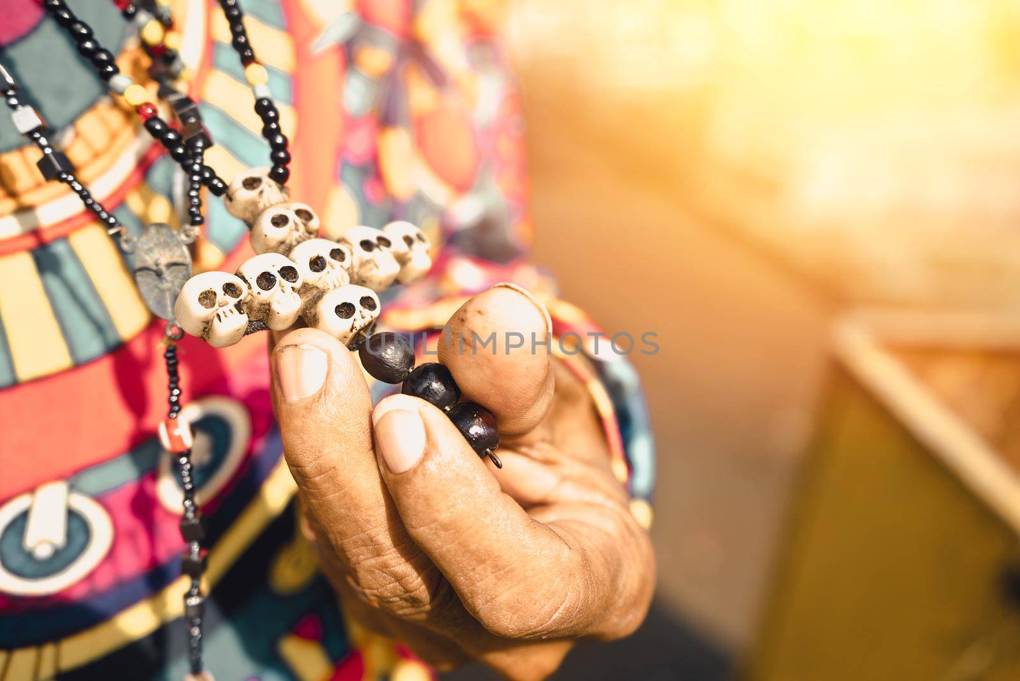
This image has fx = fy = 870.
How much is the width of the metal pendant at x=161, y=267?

Around 1.5 cm across.

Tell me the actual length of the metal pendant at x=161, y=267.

That's around 2.5 cm.

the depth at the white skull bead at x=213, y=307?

The white skull bead at x=213, y=307 sits about 19.7 cm away.

